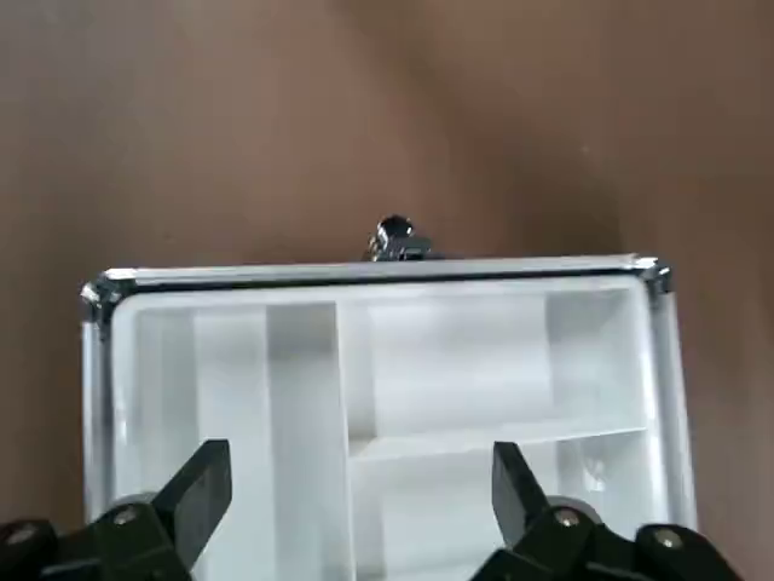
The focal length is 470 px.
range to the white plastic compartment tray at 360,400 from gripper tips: 3.3 in.
